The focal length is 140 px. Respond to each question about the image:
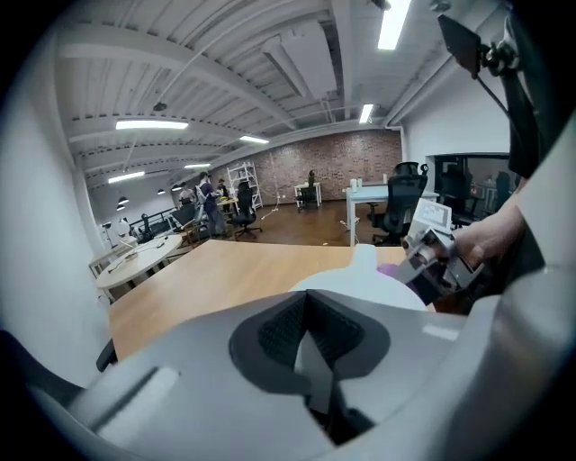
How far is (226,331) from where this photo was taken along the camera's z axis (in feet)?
0.199

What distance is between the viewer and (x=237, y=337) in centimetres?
5.9

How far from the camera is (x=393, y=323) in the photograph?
0.058 meters
